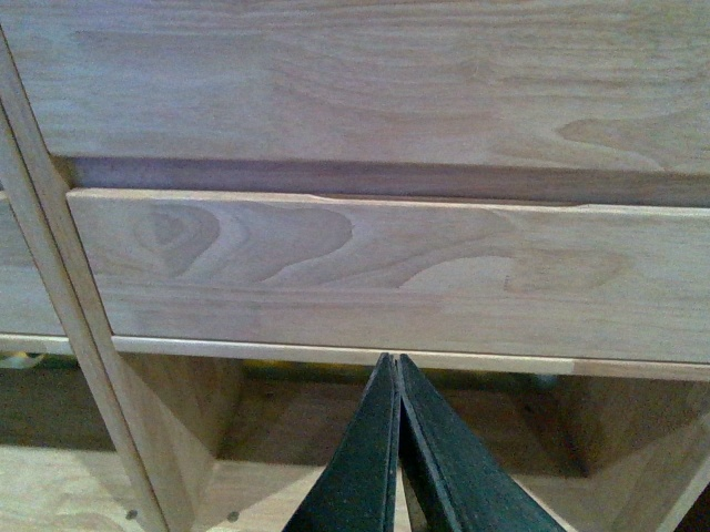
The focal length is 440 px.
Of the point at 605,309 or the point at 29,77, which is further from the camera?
the point at 605,309

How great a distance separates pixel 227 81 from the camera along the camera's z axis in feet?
0.89

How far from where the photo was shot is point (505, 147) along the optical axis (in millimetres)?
284

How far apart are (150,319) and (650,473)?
0.58m

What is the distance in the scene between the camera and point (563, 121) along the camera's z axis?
0.892 ft

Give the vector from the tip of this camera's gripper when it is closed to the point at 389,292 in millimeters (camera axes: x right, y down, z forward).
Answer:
(19, -6, 251)

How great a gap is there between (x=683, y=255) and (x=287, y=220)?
289 mm

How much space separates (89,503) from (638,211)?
0.76 metres

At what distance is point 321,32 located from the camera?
0.25 meters

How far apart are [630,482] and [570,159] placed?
485mm

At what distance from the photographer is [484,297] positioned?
34.9 centimetres

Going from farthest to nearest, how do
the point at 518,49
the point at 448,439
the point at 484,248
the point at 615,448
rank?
the point at 615,448, the point at 484,248, the point at 518,49, the point at 448,439

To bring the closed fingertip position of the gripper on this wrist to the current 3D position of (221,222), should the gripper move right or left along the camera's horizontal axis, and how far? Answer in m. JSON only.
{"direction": "left", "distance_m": 0.107}

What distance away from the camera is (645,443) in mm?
528

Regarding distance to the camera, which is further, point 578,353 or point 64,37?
point 578,353

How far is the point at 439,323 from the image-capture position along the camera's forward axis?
36.5 cm

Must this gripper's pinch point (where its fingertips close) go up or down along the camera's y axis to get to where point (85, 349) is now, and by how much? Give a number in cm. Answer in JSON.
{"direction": "down", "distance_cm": 4.9}

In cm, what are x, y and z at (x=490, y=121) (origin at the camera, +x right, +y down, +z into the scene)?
(8.5, -9.4, 27.5)

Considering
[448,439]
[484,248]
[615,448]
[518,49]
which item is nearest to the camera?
[448,439]

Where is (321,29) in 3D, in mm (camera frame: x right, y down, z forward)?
(-20, -140, 253)

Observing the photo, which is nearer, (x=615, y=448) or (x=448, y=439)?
(x=448, y=439)

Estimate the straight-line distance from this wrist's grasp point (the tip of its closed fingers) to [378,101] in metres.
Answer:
0.21

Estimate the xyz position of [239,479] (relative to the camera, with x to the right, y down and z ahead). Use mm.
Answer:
(-172, 307, 647)

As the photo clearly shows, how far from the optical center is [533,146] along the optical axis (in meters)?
0.28

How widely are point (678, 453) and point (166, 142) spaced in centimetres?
58.1

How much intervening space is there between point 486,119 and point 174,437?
50.3 centimetres

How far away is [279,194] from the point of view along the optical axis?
1.043 feet
